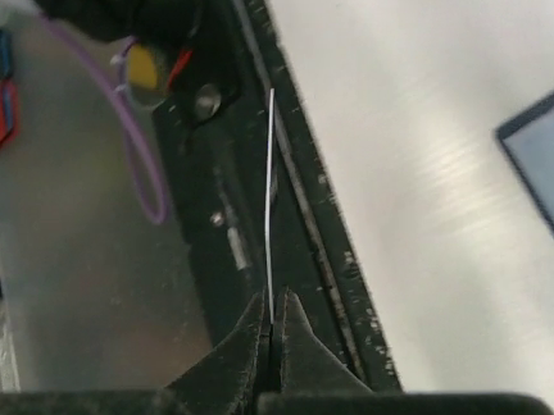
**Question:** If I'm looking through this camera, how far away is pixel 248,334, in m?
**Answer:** 0.106 meters

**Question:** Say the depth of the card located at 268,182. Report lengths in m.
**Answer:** 0.397 meters

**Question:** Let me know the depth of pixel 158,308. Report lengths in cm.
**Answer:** 47.5 centimeters

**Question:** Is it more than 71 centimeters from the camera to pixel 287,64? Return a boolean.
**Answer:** False

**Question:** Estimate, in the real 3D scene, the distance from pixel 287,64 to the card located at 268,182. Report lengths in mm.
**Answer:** 92 millimeters

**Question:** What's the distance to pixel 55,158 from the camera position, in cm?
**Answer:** 62.2 centimeters

